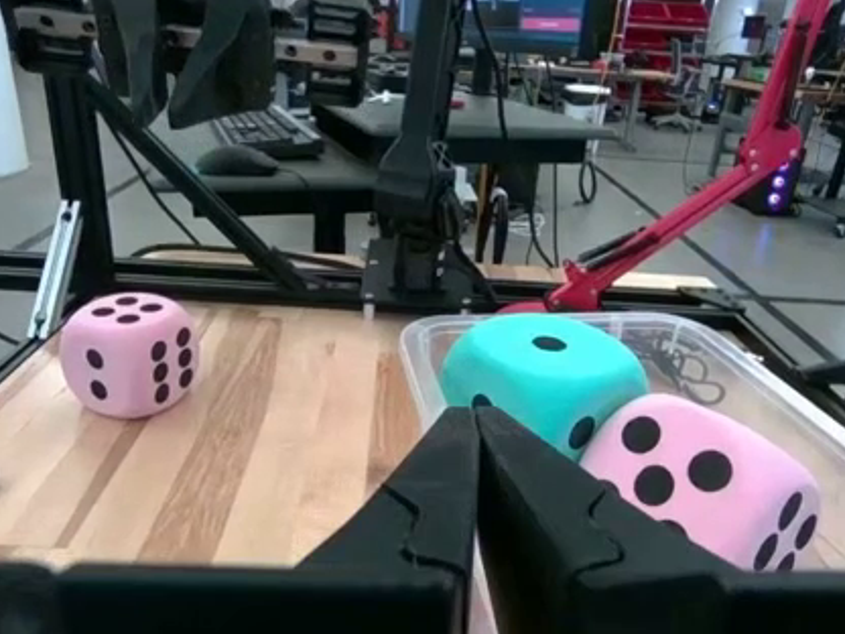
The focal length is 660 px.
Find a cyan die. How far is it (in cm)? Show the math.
Pixel: (539, 366)
Endpoints: (459, 338), (617, 407)
Span in the image = sqrt((617 - 459)**2 + (407 - 338)**2) = 172 px
Actual span ~ 8.2 cm
Depth = focal length * actual span / span in the image = 660 * 8.2 / 172 = 31.5 cm
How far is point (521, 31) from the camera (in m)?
1.034
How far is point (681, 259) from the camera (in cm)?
355.1
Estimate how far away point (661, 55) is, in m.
5.155
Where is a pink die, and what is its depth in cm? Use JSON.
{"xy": [687, 462], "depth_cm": 26.8}
